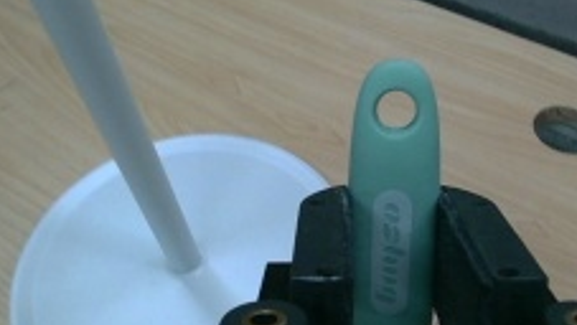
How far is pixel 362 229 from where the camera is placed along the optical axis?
104 millimetres

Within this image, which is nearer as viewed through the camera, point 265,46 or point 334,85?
point 334,85

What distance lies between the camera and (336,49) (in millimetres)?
478

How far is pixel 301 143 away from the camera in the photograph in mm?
412

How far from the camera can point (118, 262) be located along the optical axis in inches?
13.67

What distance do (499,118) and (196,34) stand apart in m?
0.269

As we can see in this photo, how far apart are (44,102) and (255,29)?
0.183 metres

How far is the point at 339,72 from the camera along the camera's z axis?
459mm

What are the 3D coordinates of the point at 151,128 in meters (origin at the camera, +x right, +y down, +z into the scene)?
(-0.102, -0.025, 0.434)

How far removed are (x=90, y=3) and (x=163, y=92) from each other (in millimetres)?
257

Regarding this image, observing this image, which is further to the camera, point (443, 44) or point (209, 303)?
point (443, 44)

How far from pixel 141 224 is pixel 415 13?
0.308 m

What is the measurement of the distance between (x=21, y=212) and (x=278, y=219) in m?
0.177

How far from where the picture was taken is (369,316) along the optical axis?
0.110m

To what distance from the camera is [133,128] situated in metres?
0.247

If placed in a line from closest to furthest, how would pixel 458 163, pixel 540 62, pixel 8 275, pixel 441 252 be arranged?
pixel 441 252, pixel 8 275, pixel 458 163, pixel 540 62

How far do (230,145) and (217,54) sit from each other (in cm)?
11.8

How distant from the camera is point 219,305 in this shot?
32.3 centimetres

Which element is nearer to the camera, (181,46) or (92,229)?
(92,229)

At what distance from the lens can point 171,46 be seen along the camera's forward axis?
1.628 ft

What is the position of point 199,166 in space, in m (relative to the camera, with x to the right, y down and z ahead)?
(-0.060, 0.003, 0.392)

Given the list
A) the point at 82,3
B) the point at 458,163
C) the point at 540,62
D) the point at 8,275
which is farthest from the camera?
the point at 540,62

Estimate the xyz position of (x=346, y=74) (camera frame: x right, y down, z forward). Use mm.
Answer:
(49, -72, 457)
